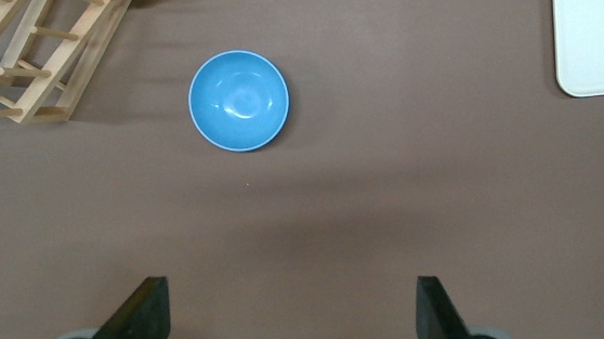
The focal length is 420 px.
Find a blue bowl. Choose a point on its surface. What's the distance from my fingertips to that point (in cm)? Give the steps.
Where the fingertips would meet: pixel (294, 285), depth: about 16.4 cm
Blue bowl: pixel (238, 90), depth: about 59.8 cm
Forward = object depth - fingertip depth = 59.8 - 16.4 = 43.4 cm
Right of the fingertips: about -10.6 cm
Down from the fingertips: about -11.5 cm
Distance = sqrt(forward^2 + right^2 + down^2) = sqrt(43.4^2 + (-10.6)^2 + (-11.5)^2) = 46.1 cm
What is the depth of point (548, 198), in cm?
60.7
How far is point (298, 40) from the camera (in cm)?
59.9
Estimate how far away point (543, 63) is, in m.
0.592
